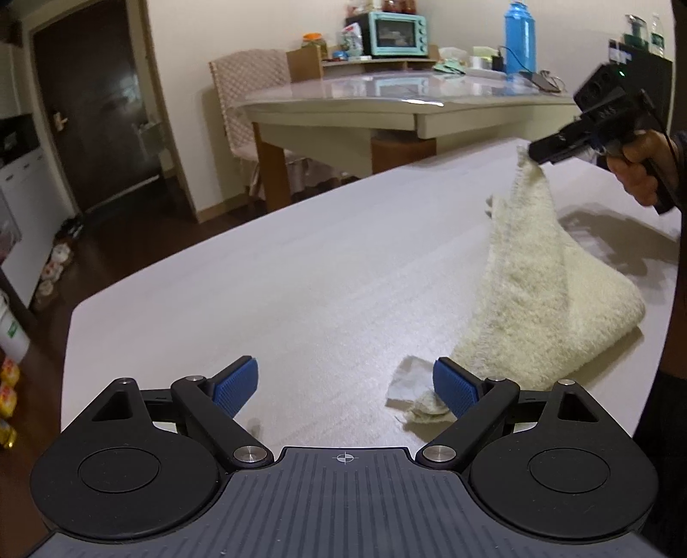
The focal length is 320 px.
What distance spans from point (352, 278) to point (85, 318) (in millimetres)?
264

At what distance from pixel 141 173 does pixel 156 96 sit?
1.254 meters

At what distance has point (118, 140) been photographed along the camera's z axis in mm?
2170

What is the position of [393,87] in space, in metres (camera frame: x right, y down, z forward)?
(0.094, -0.382, 0.541)

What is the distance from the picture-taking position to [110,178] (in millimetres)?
2313

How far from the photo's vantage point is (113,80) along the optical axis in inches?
72.53

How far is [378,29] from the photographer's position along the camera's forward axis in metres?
1.386

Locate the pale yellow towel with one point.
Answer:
(545,296)

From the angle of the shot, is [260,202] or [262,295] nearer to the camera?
[262,295]

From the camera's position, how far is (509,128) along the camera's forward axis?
574mm

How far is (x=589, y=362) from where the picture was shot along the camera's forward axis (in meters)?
0.161

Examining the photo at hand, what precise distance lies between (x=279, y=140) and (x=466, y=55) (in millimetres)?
925

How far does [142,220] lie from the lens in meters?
1.932

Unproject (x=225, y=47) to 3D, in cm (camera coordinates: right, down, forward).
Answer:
(-63.0, -124.2, 127.2)

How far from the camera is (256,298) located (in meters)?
0.241

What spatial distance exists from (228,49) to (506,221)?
1735 millimetres

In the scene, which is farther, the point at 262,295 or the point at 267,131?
the point at 267,131

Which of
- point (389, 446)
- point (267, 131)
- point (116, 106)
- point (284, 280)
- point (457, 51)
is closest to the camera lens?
point (389, 446)
